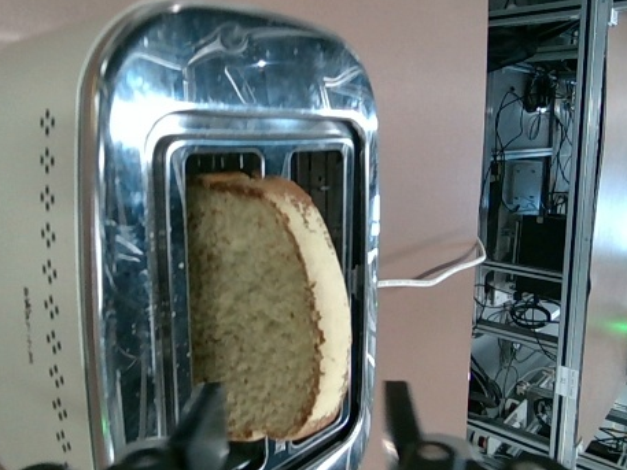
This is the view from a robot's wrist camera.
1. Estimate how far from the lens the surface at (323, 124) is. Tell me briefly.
Somewhere near 23.3 cm.
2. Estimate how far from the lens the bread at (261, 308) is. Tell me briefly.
Somewhere near 19.4 cm.
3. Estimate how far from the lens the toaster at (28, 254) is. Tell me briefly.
Somewhere near 20.6 cm.
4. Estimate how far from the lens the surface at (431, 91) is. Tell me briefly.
Somewhere near 62.4 cm.
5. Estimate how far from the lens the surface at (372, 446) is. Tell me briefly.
Somewhere near 62.6 cm.
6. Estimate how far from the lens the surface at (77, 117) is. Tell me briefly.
Somewhere near 16.9 cm.
